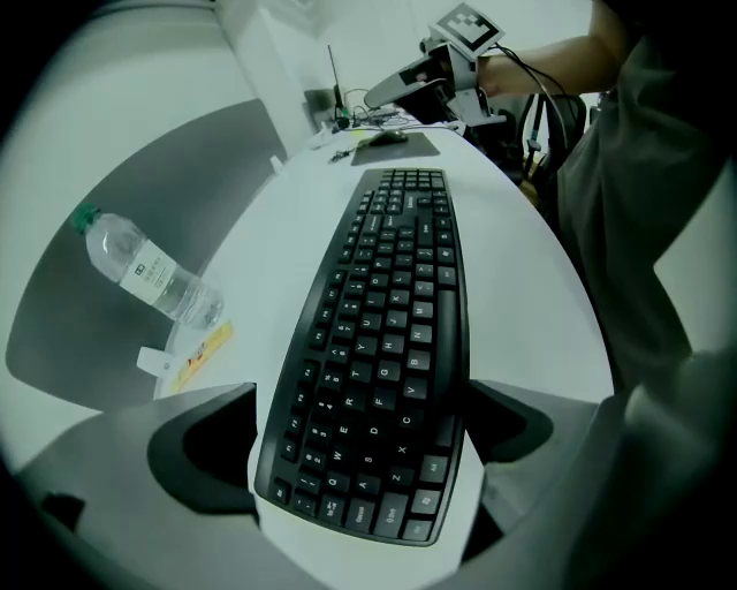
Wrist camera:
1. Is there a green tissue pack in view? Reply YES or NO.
NO
2. For this image, determine the depth of the spot at (x=443, y=311). Answer in cm. Roughly is fine. Just the number.
12
3. Between the spot at (x=352, y=189) and the spot at (x=396, y=300), how far is it, in cm? Roughly is fine. Just the number.
27
4. Point to a keyboard. Not visible? Then just say 'can't see it'.
(x=380, y=323)
5. Say how far the white desk located at (x=525, y=266) is from the spot at (x=291, y=206). Answer in cm. Roughly is fine. Just the number. Not visible? Then just say 'can't see it'.
39
